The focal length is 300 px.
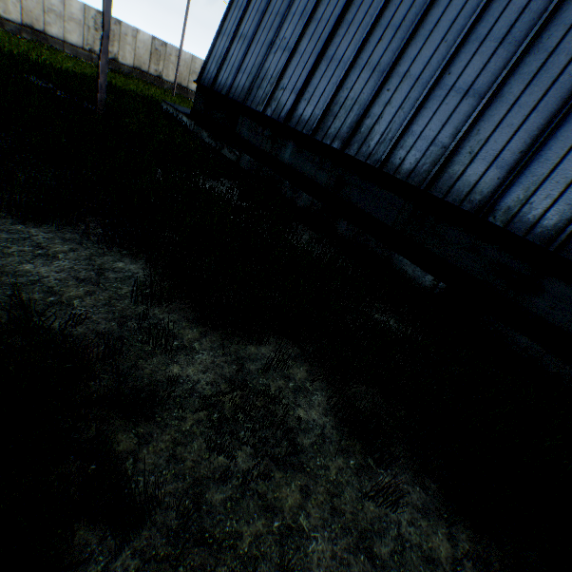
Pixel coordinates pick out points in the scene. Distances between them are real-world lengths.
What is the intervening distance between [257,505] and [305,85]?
1158 cm

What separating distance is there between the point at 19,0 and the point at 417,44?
2836 cm

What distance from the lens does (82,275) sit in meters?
3.82

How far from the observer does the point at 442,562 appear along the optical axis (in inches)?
100

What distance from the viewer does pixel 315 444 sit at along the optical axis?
9.97ft

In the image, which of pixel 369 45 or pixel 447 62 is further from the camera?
pixel 369 45

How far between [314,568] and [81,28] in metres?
34.1

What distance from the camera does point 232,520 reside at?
2251 millimetres

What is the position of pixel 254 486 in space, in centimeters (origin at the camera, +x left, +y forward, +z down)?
(26, 250, 164)

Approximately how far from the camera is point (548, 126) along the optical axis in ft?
19.6

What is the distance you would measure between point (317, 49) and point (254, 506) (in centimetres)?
1241

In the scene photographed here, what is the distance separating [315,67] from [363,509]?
1182cm

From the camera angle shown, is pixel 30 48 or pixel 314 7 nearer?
pixel 314 7

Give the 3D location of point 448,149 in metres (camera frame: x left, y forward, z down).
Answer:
(-3.77, 7.09, -3.19)

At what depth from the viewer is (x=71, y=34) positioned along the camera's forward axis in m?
23.0

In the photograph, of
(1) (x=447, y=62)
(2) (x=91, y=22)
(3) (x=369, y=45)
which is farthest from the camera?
(2) (x=91, y=22)

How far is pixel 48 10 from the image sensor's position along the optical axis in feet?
71.0

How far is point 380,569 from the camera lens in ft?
7.67

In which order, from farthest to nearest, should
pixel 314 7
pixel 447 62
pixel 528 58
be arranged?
pixel 314 7 > pixel 447 62 > pixel 528 58

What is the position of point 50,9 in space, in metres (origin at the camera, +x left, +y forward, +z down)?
(16.92, 21.63, -19.92)

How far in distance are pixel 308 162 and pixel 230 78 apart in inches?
259

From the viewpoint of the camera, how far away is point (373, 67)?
8.70 m

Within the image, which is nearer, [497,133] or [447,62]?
[497,133]
